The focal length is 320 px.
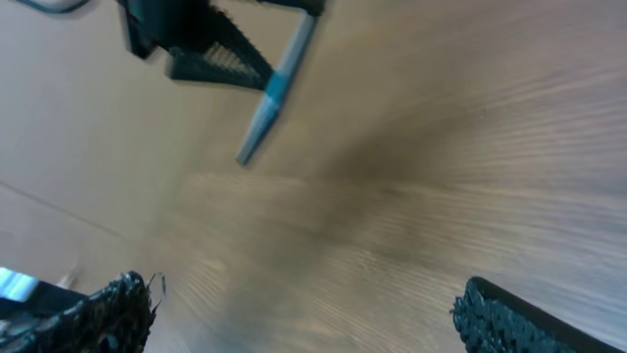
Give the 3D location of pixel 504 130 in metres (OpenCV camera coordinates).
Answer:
(0.177, -0.040, 0.290)

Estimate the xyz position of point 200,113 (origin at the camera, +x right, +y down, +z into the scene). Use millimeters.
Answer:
(-330, -184, 947)

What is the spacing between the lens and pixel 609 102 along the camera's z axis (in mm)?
241

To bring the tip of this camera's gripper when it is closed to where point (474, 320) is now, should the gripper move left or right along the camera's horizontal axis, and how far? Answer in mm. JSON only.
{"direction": "right", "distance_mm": 47}

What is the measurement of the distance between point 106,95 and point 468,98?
0.85 metres

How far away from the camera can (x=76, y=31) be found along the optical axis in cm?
78.5

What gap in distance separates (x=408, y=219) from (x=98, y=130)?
81.4 centimetres

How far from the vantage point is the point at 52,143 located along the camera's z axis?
0.75m

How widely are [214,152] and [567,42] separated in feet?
2.44

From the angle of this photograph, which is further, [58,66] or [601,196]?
[58,66]

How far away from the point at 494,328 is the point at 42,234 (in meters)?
0.94

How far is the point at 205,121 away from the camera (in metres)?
0.96

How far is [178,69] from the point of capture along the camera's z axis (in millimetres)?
223

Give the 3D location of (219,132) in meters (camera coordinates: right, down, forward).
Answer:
(-0.254, -0.117, 0.889)

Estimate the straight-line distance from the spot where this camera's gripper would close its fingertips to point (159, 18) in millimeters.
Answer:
177

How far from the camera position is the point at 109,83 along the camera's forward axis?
2.681 ft

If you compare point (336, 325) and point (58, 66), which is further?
point (58, 66)

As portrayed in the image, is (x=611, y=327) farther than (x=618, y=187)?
No

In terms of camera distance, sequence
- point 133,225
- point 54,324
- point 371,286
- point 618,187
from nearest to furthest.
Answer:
point 54,324 → point 618,187 → point 371,286 → point 133,225

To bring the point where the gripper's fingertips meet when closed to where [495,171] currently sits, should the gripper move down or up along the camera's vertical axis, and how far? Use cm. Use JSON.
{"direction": "up", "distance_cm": 3.8}

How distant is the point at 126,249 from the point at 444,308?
840mm

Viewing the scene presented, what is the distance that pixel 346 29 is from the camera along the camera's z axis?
65.6 centimetres

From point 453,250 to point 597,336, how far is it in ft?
0.33

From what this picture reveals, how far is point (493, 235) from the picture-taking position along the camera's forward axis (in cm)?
25.0

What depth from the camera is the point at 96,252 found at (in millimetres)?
794

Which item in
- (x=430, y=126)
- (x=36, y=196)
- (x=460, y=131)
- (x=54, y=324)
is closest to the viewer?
(x=54, y=324)

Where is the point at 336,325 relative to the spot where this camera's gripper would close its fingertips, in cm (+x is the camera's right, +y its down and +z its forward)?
(2.5, 11.0, 21.2)
